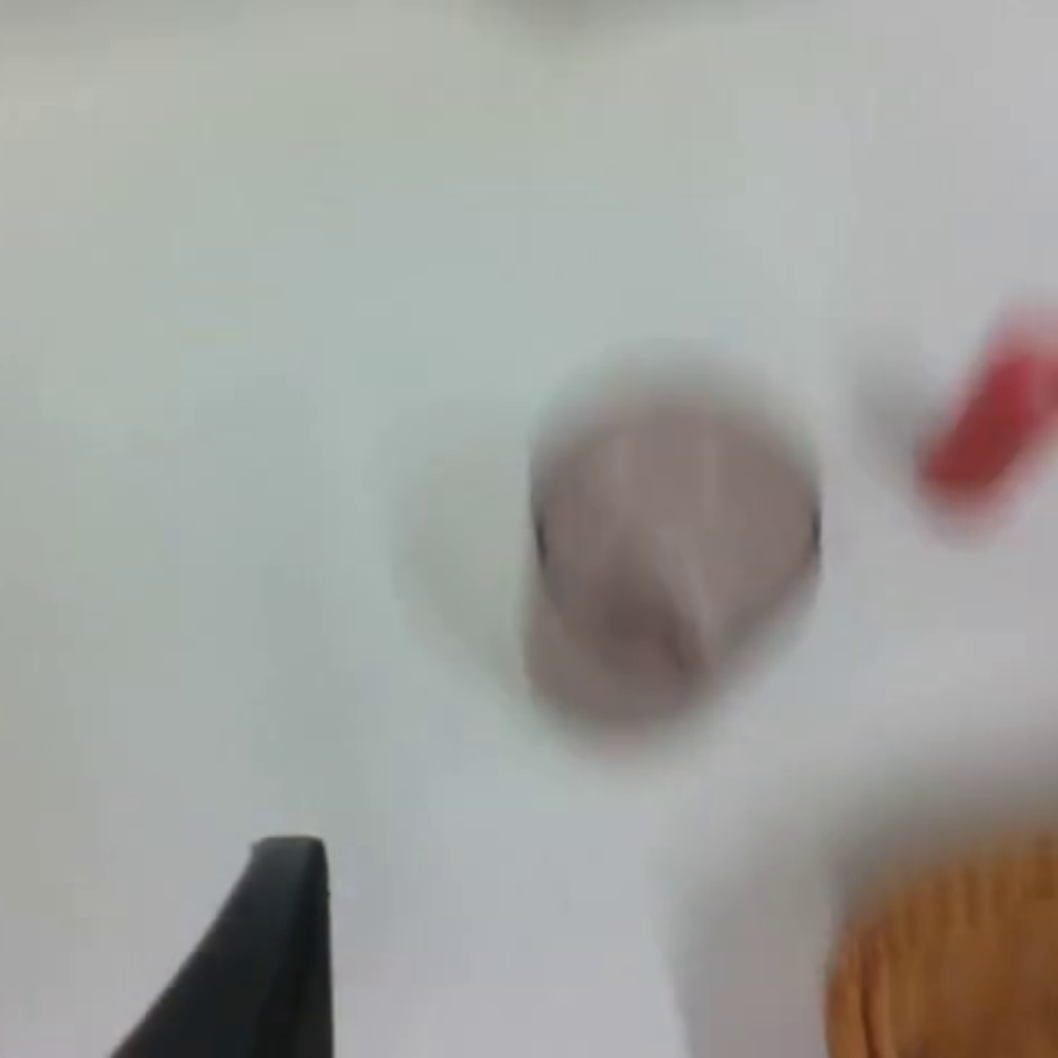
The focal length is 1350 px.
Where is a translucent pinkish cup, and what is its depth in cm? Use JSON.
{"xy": [671, 554], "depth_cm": 35.9}
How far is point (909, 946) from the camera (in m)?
0.346
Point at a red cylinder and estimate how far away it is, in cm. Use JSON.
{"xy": [997, 406], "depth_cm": 39.8}
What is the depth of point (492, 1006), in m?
0.389
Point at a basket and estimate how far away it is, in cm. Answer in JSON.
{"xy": [957, 975], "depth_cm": 35.3}
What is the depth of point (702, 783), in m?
0.409
